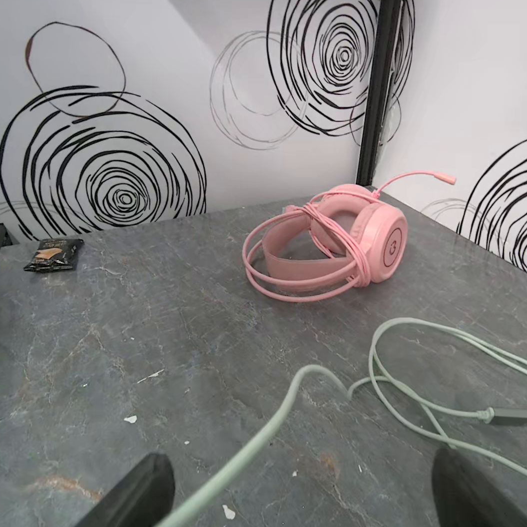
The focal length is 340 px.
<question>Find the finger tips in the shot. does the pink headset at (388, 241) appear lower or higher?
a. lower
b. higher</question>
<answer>b</answer>
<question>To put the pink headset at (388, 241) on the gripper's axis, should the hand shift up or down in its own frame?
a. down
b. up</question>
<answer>a</answer>
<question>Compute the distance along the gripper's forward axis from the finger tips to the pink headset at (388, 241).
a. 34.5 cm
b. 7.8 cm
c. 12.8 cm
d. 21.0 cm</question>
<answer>a</answer>
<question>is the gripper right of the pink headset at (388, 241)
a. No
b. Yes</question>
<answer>a</answer>
